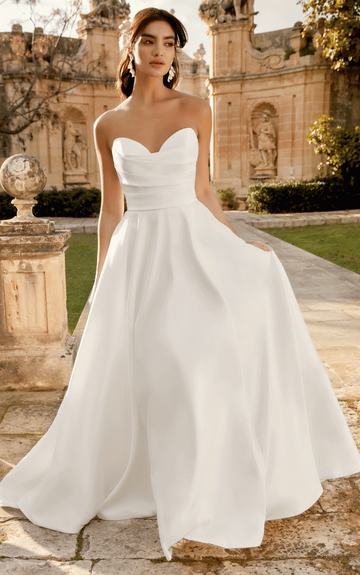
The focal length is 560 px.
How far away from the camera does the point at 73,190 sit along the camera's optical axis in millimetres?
17797

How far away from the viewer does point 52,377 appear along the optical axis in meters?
3.77

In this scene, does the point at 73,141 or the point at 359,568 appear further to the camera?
the point at 73,141

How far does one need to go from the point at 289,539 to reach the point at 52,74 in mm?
18171

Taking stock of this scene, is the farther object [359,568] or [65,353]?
[65,353]

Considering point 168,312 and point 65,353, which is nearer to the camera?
point 168,312

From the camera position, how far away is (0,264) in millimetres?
3695

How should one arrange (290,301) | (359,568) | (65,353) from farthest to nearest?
(65,353) > (290,301) > (359,568)

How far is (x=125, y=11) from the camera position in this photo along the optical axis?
2003 centimetres

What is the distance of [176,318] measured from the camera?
6.49 feet

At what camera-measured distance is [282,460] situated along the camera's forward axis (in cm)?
205

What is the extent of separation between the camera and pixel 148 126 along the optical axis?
2.17m

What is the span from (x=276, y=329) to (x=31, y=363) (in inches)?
82.9

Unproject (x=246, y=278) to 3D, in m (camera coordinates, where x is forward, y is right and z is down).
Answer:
(2.15, 0.26, -0.03)

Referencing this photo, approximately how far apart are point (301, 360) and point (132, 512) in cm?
89

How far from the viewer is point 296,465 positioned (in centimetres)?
207

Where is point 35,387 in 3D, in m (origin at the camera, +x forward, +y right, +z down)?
(3.78, -0.98, 0.67)

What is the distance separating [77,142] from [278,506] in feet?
61.7

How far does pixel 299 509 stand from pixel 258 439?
299mm

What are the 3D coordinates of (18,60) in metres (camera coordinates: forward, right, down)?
(16.83, -4.85, -6.81)

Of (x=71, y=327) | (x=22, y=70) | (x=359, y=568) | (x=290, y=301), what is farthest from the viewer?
(x=22, y=70)

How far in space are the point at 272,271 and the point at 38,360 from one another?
6.79ft

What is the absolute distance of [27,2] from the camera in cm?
1494
